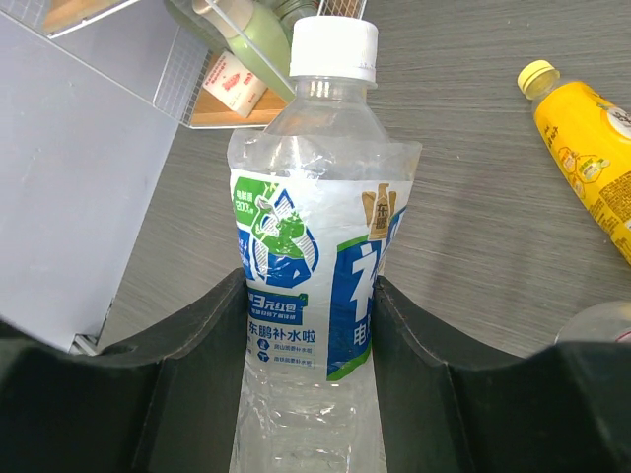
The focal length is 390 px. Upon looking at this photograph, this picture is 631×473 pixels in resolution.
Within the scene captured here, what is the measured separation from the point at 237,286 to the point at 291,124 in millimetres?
56

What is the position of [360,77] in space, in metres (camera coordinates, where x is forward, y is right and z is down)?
(0.130, 0.015, -0.054)

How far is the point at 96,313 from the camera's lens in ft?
2.422

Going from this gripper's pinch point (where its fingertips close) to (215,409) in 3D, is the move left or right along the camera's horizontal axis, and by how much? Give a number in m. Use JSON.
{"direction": "left", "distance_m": 0.022}

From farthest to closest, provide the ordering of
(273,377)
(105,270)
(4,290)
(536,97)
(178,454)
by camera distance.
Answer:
(105,270), (4,290), (536,97), (273,377), (178,454)

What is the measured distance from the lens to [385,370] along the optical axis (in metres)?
0.109

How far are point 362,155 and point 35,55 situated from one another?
2.177 feet

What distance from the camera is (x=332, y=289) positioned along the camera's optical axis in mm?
127

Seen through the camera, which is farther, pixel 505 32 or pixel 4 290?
pixel 4 290

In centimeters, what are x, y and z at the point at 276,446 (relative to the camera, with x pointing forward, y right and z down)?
(15.2, -1.6, 8.3)

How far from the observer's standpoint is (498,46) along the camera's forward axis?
407 millimetres

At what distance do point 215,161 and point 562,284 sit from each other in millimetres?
499

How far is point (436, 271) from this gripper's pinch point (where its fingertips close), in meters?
0.267

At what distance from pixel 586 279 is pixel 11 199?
0.754 m

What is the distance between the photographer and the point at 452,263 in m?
0.380

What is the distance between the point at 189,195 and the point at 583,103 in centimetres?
53.6

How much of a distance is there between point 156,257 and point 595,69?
63.1 cm

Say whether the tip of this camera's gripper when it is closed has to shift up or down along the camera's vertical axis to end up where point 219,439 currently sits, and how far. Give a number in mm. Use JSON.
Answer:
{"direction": "down", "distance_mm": 34}

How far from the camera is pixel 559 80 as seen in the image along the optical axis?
1.085 ft

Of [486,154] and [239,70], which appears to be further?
[239,70]

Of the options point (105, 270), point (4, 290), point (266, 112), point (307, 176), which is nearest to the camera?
point (307, 176)

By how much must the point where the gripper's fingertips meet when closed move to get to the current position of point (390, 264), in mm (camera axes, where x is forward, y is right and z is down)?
(266, 82, 13)

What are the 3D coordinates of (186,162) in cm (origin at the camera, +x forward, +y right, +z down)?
(66.0, -22.3, -12.7)

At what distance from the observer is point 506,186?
14.54 inches

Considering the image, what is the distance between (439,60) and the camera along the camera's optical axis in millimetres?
441

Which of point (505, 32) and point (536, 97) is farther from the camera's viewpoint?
point (505, 32)

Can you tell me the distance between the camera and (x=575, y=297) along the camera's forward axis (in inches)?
12.54
